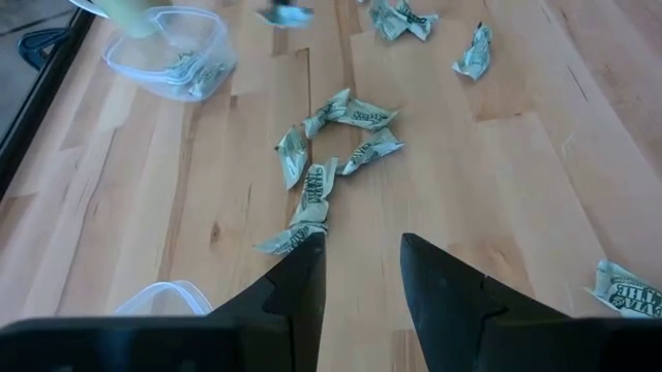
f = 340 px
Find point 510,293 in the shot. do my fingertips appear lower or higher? The fingertips are higher in the shot.
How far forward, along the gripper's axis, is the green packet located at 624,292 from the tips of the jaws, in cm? 4.9 centimetres along the approach axis.
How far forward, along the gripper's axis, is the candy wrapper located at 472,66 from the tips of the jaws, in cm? 19.5 centimetres along the approach axis.
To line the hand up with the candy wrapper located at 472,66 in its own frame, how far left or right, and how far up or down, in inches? To line the gripper up with the candy wrapper located at 472,66 in its own frame, it should move 4.0 inches to the right and 2.2 inches up.
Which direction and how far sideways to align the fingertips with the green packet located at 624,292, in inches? Should be 5.6 inches to the right.
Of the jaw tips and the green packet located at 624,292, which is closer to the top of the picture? The jaw tips are nearer the top of the picture than the green packet located at 624,292.
